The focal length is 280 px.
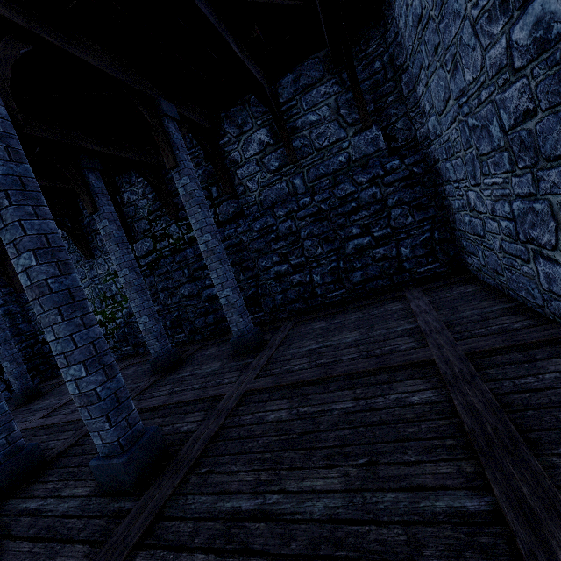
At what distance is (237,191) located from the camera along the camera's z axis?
316 inches

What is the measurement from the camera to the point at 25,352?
11695 millimetres

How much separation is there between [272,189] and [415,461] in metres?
6.91

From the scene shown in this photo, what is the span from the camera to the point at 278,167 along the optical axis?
24.8 feet

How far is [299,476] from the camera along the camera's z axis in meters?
2.38

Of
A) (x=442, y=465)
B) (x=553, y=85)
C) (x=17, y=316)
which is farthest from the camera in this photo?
(x=17, y=316)

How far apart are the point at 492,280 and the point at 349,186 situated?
365cm

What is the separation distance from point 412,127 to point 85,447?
28.8 feet

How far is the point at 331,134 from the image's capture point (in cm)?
698

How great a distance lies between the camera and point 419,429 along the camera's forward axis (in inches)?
95.6

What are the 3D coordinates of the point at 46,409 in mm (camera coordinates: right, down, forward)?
(-6181, 3408, 7395)

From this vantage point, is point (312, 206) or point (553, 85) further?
point (312, 206)

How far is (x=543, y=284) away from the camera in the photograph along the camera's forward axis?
3285 mm

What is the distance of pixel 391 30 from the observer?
19.4 ft

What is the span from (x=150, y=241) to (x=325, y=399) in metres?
8.29

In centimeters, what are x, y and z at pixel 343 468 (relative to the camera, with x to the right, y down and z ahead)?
(52, 155, 231)

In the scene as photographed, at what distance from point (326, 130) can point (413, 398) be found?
6463 millimetres

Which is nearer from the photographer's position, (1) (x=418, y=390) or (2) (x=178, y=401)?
(1) (x=418, y=390)

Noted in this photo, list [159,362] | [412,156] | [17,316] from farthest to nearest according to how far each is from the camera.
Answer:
[17,316]
[159,362]
[412,156]

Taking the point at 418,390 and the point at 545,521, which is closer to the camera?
the point at 545,521

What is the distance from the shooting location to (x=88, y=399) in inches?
116

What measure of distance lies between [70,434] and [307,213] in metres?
6.72

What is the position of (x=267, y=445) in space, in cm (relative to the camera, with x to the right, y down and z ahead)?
(-13, 171, 291)
